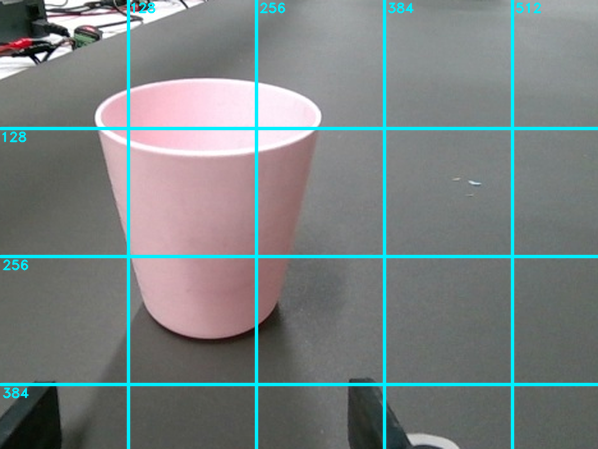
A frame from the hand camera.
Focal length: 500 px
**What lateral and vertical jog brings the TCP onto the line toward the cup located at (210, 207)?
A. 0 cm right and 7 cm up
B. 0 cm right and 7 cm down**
A

